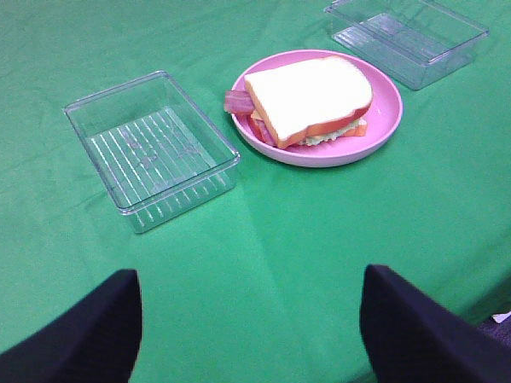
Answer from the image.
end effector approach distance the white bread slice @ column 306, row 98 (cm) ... 39.3
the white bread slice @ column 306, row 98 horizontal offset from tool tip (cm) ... right by 7.3
